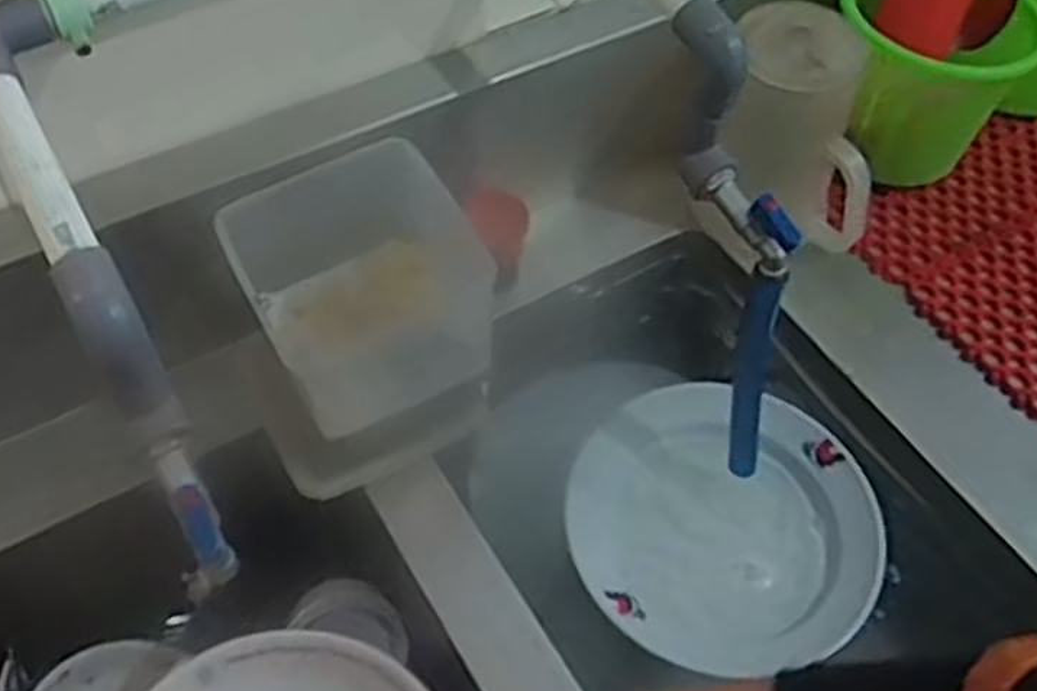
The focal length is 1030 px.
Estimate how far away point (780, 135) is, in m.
0.719
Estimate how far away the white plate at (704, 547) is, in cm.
70.4
